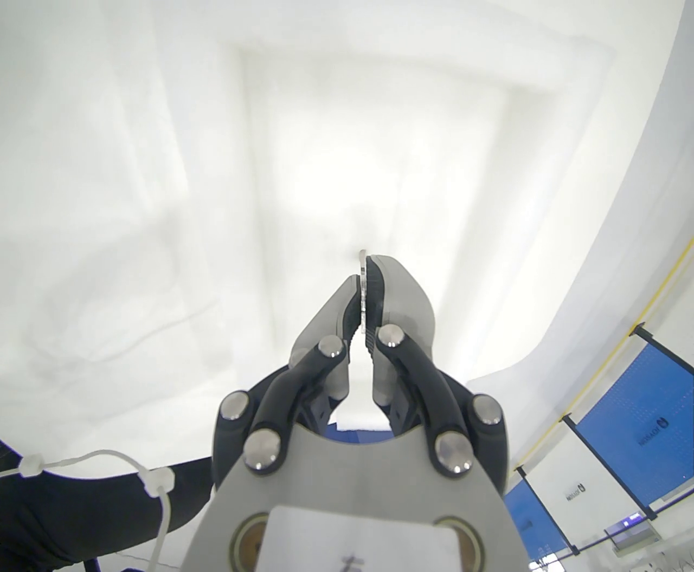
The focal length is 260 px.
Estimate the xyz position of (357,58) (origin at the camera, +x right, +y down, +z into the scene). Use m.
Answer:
(0.001, -0.110, 0.127)

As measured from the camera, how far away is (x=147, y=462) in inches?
8.95

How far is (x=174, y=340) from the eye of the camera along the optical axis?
0.577 feet

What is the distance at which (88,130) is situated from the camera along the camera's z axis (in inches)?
4.12

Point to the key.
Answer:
[363, 274]

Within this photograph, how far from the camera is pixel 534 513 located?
3.110 m

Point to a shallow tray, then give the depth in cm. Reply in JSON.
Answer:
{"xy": [541, 109], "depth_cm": 17.8}

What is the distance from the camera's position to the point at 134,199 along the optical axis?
0.413 feet

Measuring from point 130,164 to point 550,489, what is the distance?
14.923ft

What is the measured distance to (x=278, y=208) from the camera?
0.155 metres

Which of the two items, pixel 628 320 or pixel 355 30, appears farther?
pixel 628 320

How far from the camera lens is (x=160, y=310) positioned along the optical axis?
0.529ft

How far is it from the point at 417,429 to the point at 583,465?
4089 mm

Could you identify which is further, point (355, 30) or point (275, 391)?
point (355, 30)

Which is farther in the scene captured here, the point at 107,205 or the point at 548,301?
the point at 548,301

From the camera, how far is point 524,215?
0.229 m

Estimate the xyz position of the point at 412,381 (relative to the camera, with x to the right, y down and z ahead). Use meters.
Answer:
(0.016, 0.030, 0.074)

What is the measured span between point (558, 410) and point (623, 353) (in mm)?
975

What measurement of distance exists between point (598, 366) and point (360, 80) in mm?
3640
